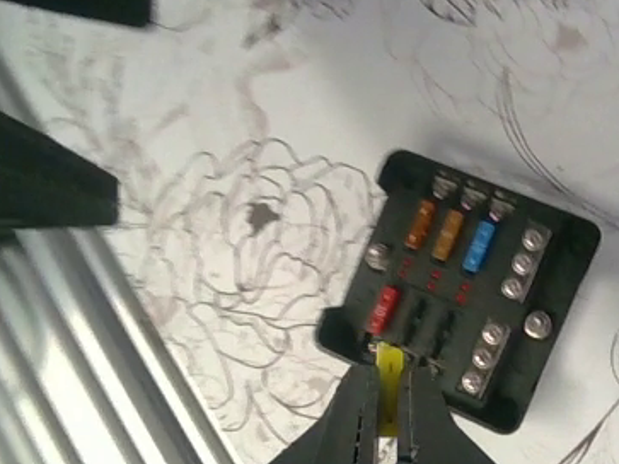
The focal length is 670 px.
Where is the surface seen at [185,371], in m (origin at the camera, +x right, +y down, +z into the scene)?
(-0.058, 0.066, 0.322)

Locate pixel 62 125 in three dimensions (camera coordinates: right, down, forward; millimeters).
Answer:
(-123, -53, 364)

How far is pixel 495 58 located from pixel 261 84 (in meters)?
0.108

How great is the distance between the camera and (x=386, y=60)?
12.01 inches

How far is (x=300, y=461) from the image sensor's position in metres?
0.089

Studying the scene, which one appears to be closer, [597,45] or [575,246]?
[575,246]

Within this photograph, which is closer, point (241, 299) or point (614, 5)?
point (614, 5)

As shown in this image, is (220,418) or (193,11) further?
(193,11)

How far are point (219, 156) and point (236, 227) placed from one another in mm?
36

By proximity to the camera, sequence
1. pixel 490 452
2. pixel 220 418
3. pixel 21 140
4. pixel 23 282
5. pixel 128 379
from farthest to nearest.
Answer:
pixel 23 282 > pixel 128 379 > pixel 220 418 > pixel 490 452 > pixel 21 140

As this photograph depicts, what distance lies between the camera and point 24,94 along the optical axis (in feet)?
1.230

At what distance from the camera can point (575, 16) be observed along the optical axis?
278 mm

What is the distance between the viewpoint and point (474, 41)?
0.292 metres

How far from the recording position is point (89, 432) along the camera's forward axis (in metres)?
0.335

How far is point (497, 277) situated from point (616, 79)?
9.8cm

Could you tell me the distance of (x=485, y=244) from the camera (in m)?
0.246

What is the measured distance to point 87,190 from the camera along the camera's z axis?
138 millimetres

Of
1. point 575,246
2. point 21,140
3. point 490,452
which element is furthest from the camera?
point 490,452

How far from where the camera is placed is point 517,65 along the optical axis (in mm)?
284

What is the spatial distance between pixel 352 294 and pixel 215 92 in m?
0.122

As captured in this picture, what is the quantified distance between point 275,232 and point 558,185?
0.127 metres

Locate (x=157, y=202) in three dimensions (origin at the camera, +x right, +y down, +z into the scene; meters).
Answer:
(-0.072, -0.013, 0.338)
